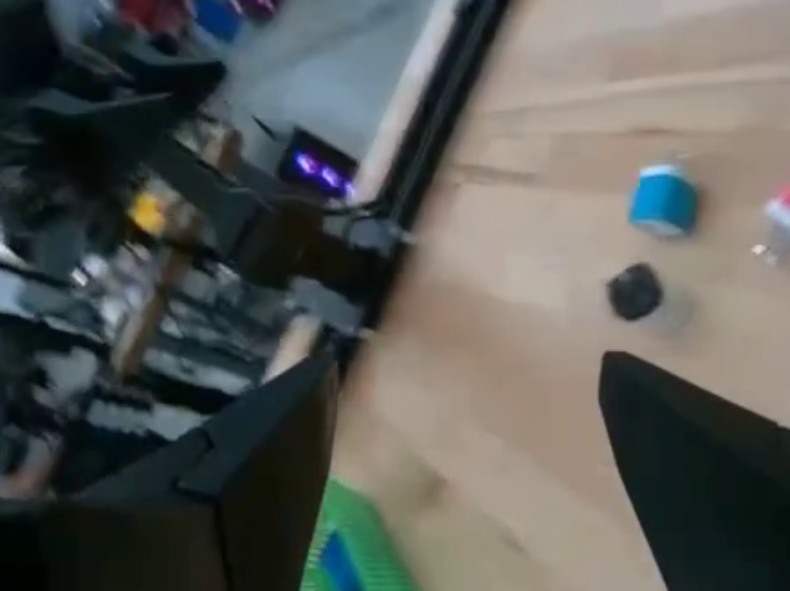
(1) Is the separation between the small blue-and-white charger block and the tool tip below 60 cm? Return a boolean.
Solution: True
